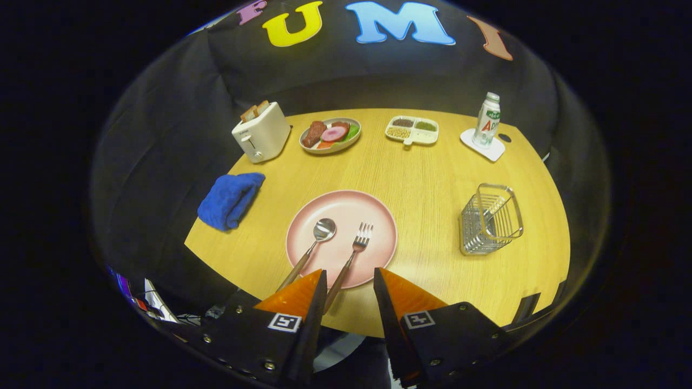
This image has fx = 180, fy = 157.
1. Depth ordering question: the spot at pixel <355, 253> in front of the spot at pixel <347, 87> relative to the camera?
yes
2. Estimate depth: the spot at pixel <304, 155>. I need it in cm.
50.9 centimetres
3. Am I right that the spot at pixel <315, 293> is closer to the camera than the spot at pixel <467, 189>, or not?
yes
4. Estimate the camera's range to the spot at pixel <227, 145>. I need it in cm.
73.2 centimetres
5. Give me the range from the camera to the spot at pixel <207, 168>. I need it in cm.
65.2 centimetres
6. how far apart the spot at pixel <304, 155> and the spot at pixel <207, 168>
I need it in cm.
58.7 centimetres
